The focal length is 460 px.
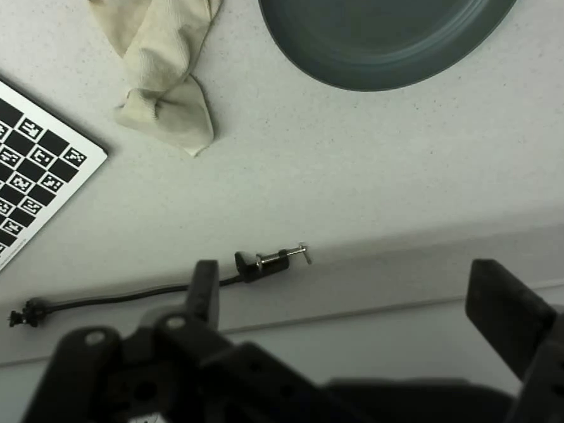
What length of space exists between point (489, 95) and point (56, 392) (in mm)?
597

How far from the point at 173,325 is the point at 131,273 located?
2.393ft

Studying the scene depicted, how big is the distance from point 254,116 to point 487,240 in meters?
0.447

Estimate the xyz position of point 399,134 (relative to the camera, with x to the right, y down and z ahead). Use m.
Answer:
(0.151, -0.100, 0.614)

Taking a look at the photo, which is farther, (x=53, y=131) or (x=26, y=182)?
(x=26, y=182)

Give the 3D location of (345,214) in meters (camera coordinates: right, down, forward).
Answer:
(0.096, 0.005, 0.718)

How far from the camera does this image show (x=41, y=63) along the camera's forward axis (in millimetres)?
506

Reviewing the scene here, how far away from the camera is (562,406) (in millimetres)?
83

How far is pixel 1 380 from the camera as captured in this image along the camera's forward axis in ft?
2.613

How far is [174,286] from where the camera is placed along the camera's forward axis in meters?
0.819

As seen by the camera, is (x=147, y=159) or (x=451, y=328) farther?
(x=451, y=328)

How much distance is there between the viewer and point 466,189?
0.694m

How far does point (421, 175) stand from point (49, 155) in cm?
50.5

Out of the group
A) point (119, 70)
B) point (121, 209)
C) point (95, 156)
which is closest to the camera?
point (119, 70)

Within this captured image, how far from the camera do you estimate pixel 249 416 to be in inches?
3.30

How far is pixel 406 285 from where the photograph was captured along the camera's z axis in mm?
751

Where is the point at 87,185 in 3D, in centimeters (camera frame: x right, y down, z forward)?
(-27.8, -3.7, 64.5)

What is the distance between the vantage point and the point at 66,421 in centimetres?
8.1

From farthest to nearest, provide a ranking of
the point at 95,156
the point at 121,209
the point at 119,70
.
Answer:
the point at 121,209
the point at 95,156
the point at 119,70

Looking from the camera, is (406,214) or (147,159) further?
(406,214)

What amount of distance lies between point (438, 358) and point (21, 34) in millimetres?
674

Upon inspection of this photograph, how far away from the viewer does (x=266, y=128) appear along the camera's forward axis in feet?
1.946

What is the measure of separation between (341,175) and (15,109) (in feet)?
1.394
